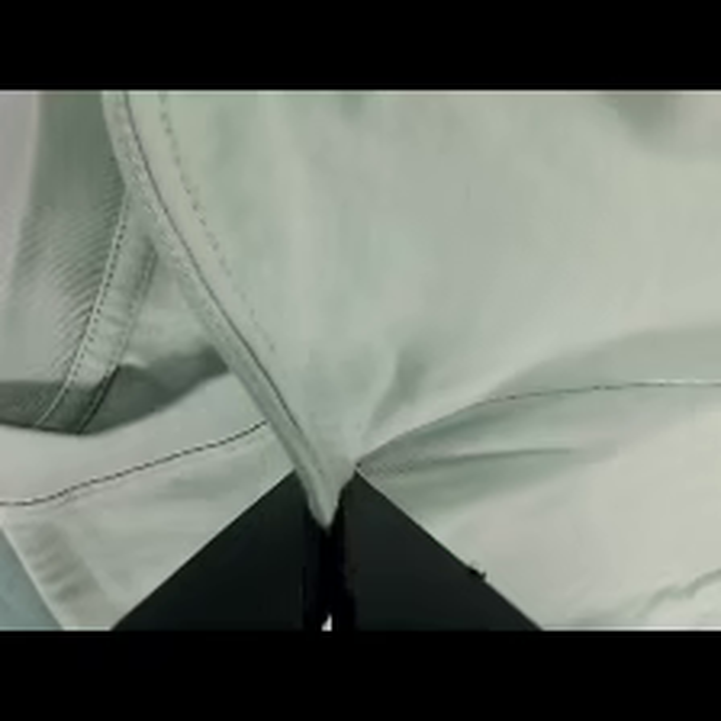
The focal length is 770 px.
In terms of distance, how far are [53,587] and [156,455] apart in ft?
0.170

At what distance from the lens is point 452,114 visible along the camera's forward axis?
0.610 feet

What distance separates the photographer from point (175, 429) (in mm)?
208

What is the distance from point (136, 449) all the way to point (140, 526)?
0.091 ft

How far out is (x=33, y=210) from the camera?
6.46 inches

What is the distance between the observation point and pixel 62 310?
0.178 meters

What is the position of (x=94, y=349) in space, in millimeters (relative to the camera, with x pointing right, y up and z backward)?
(-58, 6, -185)

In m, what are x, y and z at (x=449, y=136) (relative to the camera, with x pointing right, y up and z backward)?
(0.028, 0.058, -0.188)

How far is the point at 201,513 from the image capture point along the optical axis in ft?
0.743

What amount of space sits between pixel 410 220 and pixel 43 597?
14.8cm

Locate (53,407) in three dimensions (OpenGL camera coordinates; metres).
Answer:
(-0.070, -0.009, -0.191)

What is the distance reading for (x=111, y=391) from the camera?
0.194m

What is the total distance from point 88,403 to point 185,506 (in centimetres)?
4.7

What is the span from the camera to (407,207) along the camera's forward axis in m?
0.195

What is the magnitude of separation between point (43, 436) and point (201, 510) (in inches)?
2.07

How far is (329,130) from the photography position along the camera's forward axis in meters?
0.175

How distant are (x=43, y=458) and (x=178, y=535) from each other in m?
0.049

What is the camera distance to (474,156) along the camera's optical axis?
7.66 inches
